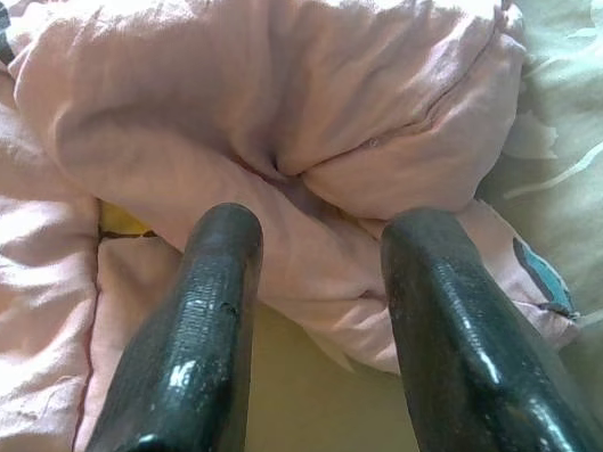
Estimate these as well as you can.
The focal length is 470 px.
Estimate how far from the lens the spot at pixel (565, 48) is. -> Somewhere near 23.7 centimeters.
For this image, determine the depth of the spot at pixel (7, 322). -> About 17.7 centimeters from the camera.
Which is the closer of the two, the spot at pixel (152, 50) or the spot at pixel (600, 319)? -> The spot at pixel (152, 50) is closer.
